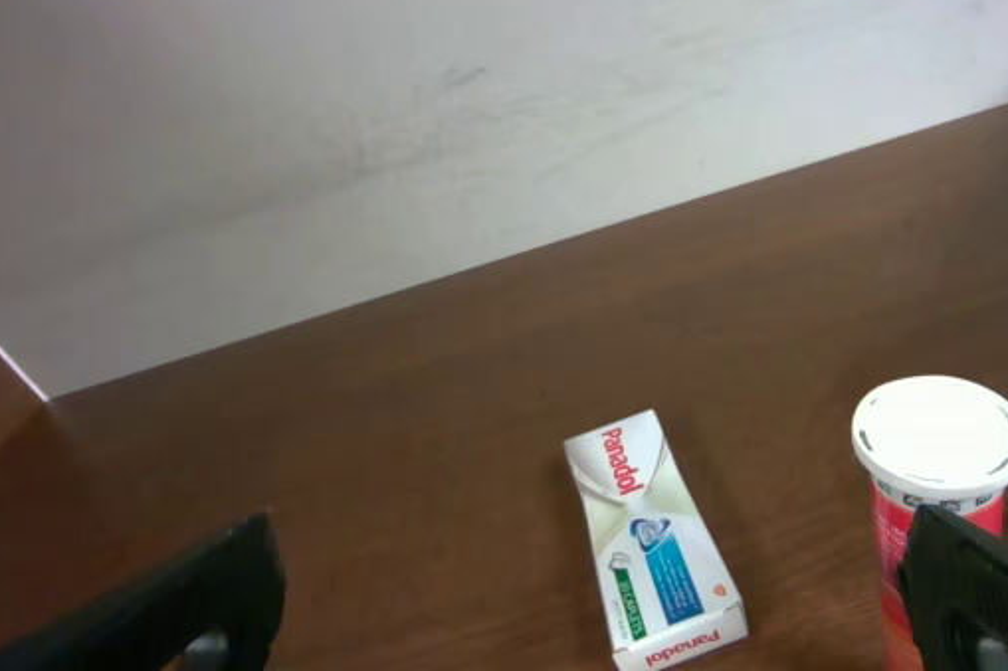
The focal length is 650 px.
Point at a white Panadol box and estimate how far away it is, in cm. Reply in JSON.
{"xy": [668, 590], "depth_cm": 24.9}
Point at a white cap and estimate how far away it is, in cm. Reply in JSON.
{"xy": [937, 426], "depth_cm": 14.5}
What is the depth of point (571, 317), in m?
0.50
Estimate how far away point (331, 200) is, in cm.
59.1
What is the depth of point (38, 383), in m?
0.65
